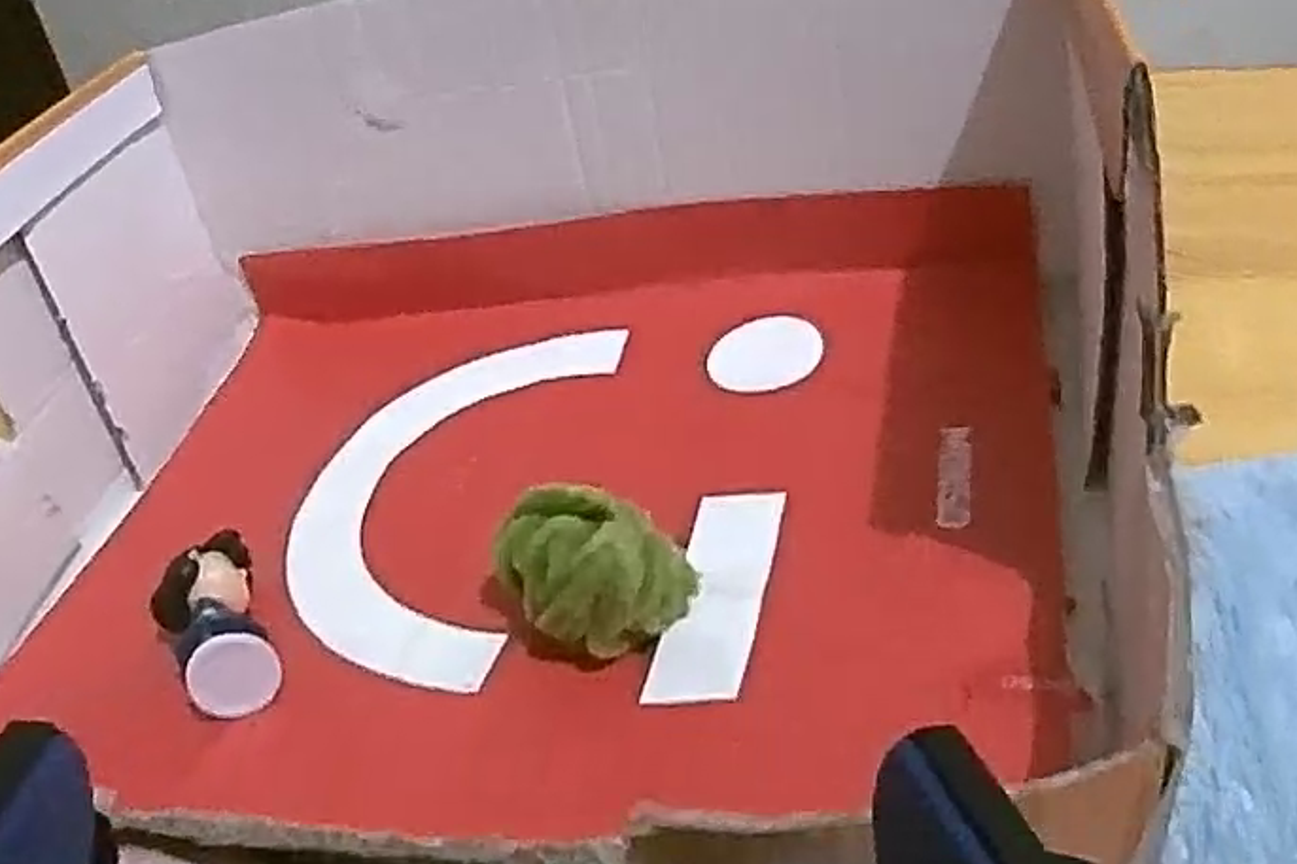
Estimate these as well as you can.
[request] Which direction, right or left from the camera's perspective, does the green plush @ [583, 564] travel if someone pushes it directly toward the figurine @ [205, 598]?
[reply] left
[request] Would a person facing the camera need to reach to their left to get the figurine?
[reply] no
